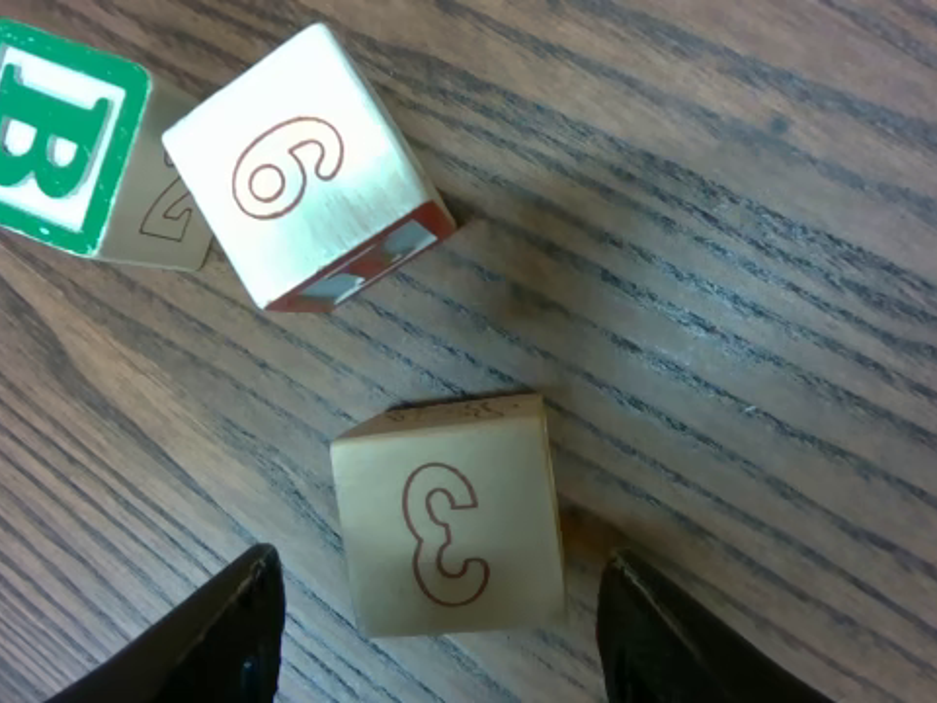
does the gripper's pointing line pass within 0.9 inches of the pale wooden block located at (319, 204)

No

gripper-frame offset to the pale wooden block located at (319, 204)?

Left: 0.6 inches / up: 2.1 inches / forward: 0.6 inches

